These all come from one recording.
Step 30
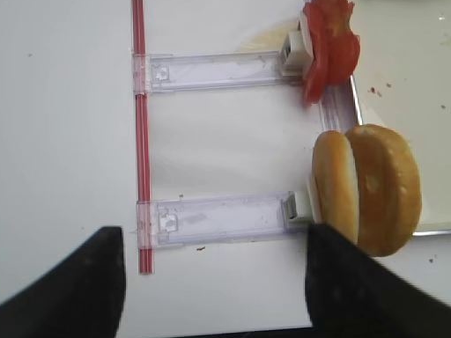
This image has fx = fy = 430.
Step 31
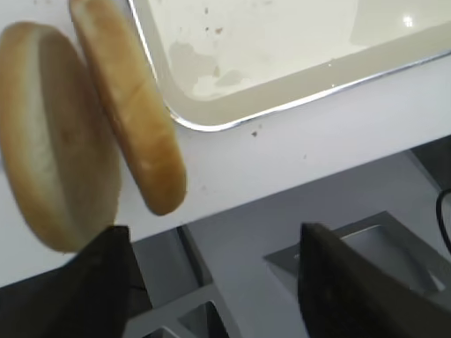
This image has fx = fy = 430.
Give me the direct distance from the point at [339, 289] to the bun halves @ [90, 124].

13.0 centimetres

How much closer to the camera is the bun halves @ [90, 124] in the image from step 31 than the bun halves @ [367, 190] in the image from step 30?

12.5 centimetres

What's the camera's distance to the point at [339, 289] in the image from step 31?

9.1 centimetres

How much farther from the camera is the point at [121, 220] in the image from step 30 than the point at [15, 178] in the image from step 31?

22.0 centimetres

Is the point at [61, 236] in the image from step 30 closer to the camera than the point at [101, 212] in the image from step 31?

No

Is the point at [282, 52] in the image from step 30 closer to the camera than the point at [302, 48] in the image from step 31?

No

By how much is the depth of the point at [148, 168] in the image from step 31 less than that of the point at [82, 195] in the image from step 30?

21.4 centimetres

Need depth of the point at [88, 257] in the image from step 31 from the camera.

9.6 centimetres

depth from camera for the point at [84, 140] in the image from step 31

17.1 centimetres

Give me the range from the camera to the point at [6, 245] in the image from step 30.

34.6 centimetres

